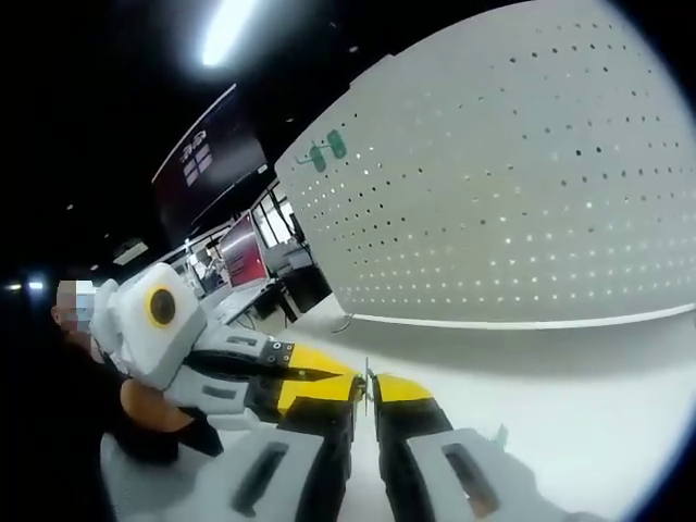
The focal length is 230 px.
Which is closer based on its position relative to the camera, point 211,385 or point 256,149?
point 211,385

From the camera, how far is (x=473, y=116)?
0.17 meters

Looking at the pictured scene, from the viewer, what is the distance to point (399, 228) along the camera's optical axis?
0.31m

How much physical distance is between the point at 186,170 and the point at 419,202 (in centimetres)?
81.8

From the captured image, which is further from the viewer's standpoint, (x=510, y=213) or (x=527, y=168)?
(x=510, y=213)

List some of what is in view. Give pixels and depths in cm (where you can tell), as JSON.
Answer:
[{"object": "plate", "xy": [522, 196], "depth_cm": 18.3}, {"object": "white tabletop", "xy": [587, 381]}]

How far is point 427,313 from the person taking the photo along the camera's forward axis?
13.78 inches

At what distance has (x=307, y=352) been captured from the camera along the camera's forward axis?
0.14 m

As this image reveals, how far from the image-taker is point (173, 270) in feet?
0.39

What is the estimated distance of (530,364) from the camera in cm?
19.1

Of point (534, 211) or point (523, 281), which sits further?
point (523, 281)

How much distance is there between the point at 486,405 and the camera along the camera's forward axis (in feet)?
0.59

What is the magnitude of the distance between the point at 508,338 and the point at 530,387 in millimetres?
87

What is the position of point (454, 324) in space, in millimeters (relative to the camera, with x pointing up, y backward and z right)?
(-88, -325, 140)

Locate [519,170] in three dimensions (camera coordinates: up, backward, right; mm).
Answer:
(95, -173, 154)

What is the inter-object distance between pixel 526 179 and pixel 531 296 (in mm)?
138

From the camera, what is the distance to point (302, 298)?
280.5 centimetres

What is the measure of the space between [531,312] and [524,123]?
8.68 inches
